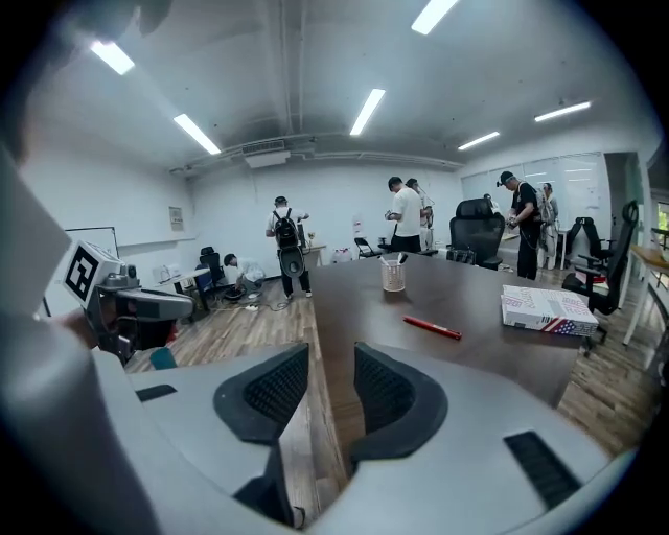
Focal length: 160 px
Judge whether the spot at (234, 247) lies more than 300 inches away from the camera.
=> Nope.
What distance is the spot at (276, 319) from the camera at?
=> 199.2 centimeters.
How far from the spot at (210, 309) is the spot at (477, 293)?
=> 355.1 centimeters.
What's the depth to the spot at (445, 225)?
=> 447.1 centimeters.
